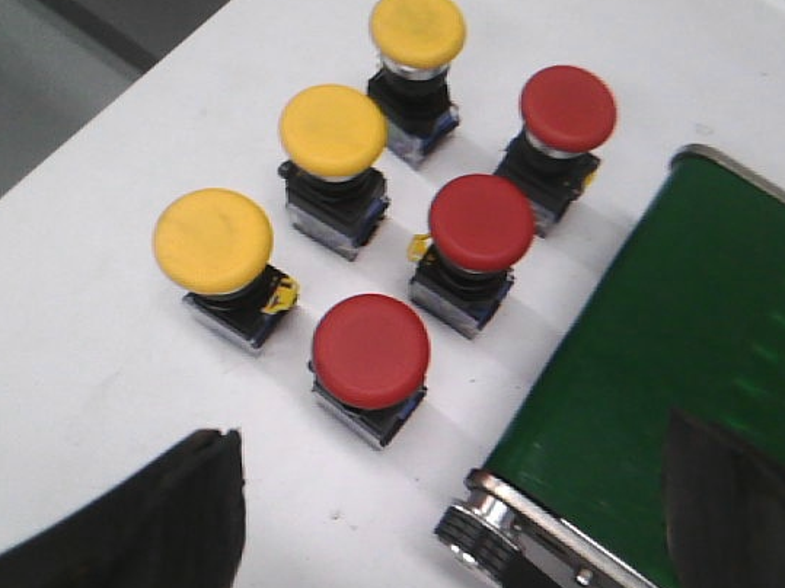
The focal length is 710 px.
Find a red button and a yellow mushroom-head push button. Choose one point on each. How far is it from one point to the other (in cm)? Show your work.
Red button: at (369, 339), depth ~ 23.0 cm
Yellow mushroom-head push button: at (213, 236), depth ~ 23.7 cm
Difference in the image plane ~ 6.2 cm
Depth difference = 23.7 - 23.0 = 0.7 cm
Distance = sqrt(difference in the image plane**2 + depth difference**2) = sqrt(6.2**2 + 0.7**2) = 6.2 cm
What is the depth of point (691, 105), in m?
0.374
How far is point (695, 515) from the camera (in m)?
0.108
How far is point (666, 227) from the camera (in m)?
0.265
